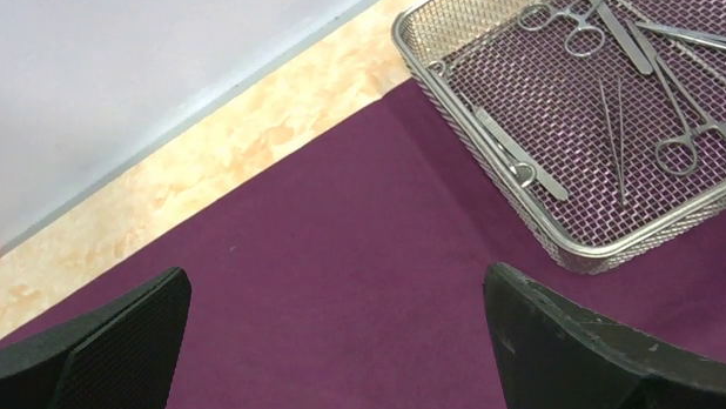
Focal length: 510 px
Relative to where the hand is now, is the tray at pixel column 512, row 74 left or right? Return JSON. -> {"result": "right"}
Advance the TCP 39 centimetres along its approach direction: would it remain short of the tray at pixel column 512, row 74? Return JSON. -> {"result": false}
